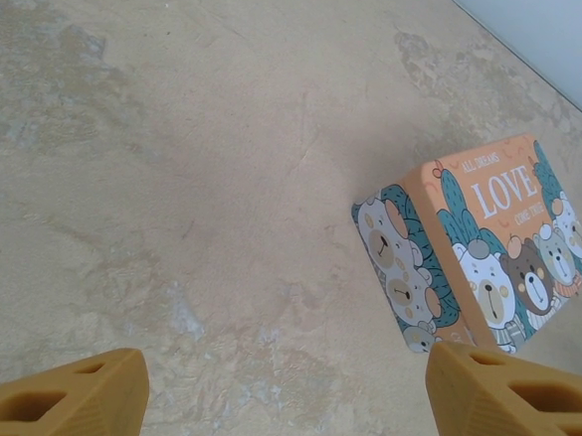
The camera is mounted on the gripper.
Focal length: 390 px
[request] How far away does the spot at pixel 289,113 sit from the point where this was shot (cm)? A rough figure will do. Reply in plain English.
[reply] Measured from the camera, the spot at pixel 289,113 is 30 centimetres away.
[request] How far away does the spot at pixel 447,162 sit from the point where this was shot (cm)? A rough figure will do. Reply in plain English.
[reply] Measured from the camera, the spot at pixel 447,162 is 26 centimetres away.
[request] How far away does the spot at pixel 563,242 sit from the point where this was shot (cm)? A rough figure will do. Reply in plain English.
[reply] Measured from the camera, the spot at pixel 563,242 is 31 centimetres away.
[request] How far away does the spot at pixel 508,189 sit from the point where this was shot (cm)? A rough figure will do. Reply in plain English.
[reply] Measured from the camera, the spot at pixel 508,189 is 29 centimetres away.
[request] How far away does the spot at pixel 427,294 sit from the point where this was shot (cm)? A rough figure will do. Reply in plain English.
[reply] Measured from the camera, the spot at pixel 427,294 is 26 centimetres away.
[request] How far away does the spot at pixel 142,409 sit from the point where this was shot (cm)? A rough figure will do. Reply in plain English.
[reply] Measured from the camera, the spot at pixel 142,409 is 9 centimetres away.
